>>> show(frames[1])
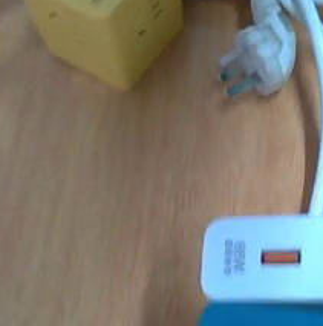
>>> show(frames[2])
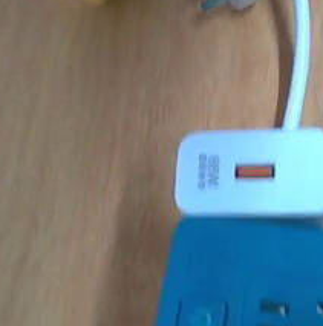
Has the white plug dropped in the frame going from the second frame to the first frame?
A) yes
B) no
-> A
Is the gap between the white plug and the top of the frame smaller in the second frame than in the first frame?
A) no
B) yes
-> B
